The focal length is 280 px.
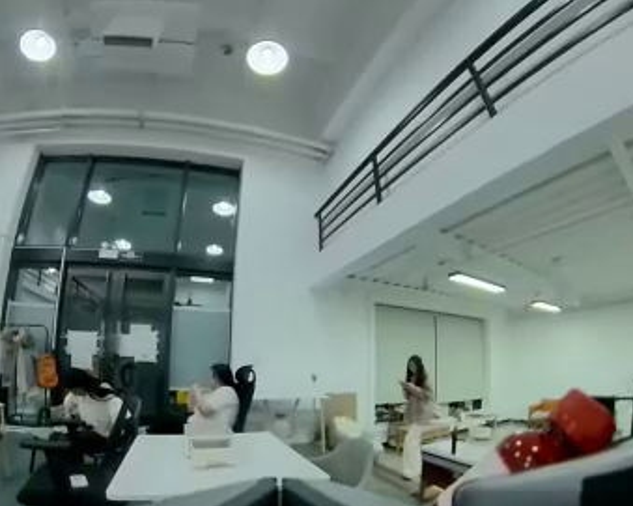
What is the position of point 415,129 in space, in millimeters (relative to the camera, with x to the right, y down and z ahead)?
(1029, -1318, 3002)

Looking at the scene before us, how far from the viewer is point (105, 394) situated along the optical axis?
4.776 feet

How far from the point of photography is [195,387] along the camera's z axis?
188.9cm

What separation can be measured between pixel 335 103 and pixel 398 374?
4.60 m

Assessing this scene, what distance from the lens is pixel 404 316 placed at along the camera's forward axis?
5.15 meters

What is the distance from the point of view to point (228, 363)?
3.70m

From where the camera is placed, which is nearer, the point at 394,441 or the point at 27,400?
the point at 27,400

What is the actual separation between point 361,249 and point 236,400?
2.16m

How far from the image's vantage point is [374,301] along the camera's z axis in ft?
15.92

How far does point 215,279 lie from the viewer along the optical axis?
4.11 meters

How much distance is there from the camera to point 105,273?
3.39 m

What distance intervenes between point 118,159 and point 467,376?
793.9 cm

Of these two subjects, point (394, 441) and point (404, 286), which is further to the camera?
point (404, 286)

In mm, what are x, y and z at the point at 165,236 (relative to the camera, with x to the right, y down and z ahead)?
(-2262, -351, 4031)

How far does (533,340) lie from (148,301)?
8.06 m

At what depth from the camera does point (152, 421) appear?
9.567 ft

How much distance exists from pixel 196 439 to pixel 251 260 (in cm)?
343.3

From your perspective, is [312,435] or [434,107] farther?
[312,435]

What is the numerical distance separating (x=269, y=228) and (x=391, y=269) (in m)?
1.96

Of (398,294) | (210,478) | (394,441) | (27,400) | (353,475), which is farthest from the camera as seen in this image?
(398,294)

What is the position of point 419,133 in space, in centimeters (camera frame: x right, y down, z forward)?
(108.8, -130.6, 306.0)

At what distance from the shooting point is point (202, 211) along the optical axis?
14.578ft

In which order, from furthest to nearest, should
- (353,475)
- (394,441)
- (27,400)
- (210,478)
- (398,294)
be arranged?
(398,294)
(394,441)
(27,400)
(353,475)
(210,478)
